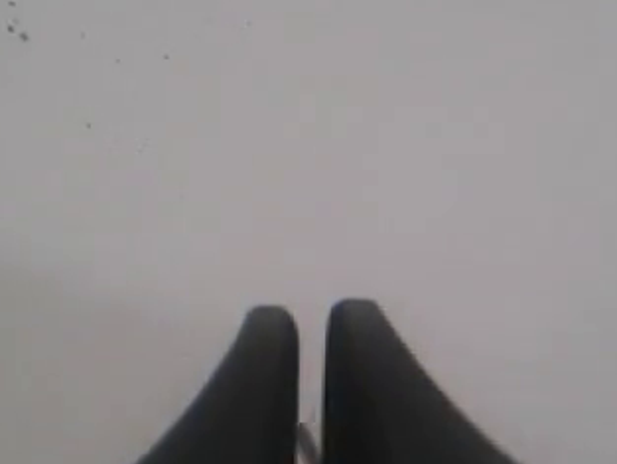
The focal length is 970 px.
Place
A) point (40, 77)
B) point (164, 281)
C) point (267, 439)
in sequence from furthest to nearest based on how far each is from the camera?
point (164, 281) > point (40, 77) > point (267, 439)

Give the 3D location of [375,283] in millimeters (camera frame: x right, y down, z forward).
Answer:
(52, 40, 762)

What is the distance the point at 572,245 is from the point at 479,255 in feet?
0.263

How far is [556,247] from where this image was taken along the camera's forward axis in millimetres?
790

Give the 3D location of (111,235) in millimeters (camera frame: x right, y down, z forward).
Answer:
(-140, 2, 693)

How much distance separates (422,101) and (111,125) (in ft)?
0.747

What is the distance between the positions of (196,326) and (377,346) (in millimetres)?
638

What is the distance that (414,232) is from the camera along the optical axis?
75.4 cm

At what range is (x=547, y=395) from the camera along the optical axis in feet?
2.766

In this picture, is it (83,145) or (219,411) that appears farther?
(83,145)

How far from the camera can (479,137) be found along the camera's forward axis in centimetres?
73.5

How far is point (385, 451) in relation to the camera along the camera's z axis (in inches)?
3.24

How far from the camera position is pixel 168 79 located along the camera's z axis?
2.189ft

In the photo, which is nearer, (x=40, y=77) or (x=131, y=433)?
(x=40, y=77)

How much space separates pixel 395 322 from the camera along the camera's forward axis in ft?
2.548

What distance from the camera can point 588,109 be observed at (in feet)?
2.455

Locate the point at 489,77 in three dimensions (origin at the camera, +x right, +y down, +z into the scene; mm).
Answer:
(136, -115, 718)

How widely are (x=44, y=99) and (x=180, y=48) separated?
97mm

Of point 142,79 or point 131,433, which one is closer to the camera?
point 142,79

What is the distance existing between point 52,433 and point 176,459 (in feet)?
2.232

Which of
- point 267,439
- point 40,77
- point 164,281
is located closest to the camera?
point 267,439

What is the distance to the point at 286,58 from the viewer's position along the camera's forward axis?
0.681 metres

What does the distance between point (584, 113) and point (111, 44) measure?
0.363 metres
